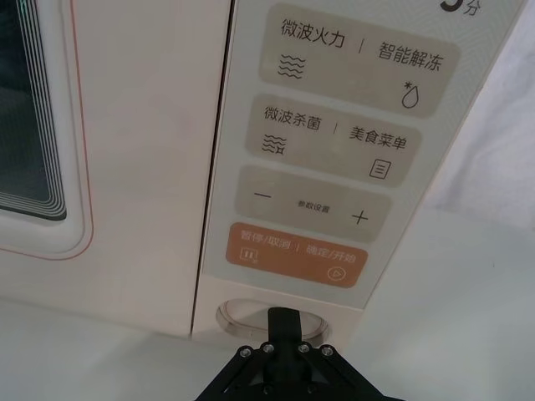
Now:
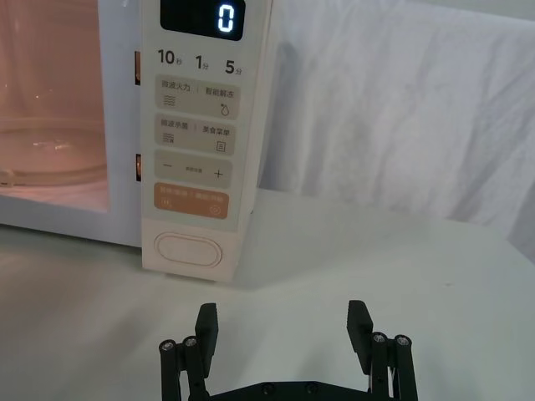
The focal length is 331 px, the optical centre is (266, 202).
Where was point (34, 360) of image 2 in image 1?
out of view
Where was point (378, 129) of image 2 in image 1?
[473, 113]
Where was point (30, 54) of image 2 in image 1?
out of view
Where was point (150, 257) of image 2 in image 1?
[205, 328]
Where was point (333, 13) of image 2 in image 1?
out of view
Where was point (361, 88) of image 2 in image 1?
hidden
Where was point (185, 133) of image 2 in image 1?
[311, 137]
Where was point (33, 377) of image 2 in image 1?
out of view
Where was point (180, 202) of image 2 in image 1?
[274, 257]
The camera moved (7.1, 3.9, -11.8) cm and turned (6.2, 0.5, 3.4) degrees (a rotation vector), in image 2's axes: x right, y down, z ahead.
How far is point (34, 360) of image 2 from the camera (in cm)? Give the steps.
Match in image 1: out of view, so can't triangulate
Depth by eye ≈ 21.1 cm
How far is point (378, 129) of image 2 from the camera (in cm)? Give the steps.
Match in image 1: (473, 113)
Lens distortion: small
Without the rotation = (473, 113) rotated by (-6.2, -0.5, -3.4) degrees = (460, 139)
Parallax in x = 460 − 378 = 82 px
Pixels from centre = 460 − 266 = 194 px
Depth = (focal length × move right − pixels from centre × move ahead) / parallax = (331 × 7.1 − 194 × (-11.8)) / 82 = (2350.1 − (-2289.2)) / 82 = 4639.3 / 82 = 56.6 cm
